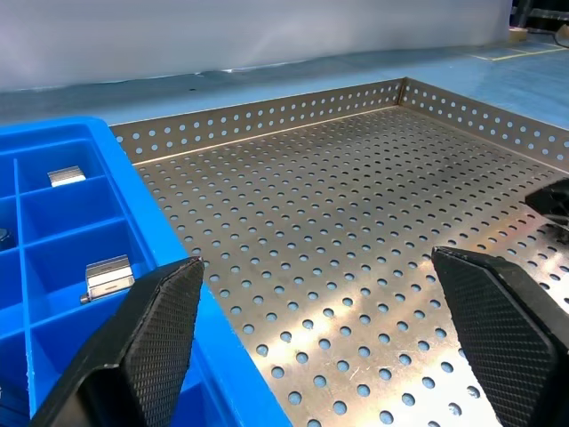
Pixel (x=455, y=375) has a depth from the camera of 18.5 cm.
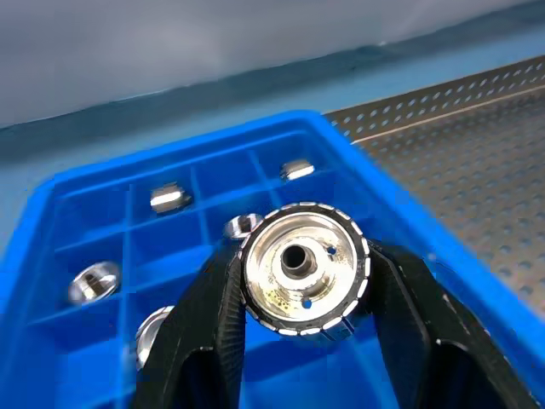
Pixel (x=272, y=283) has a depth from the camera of 9.4 cm.
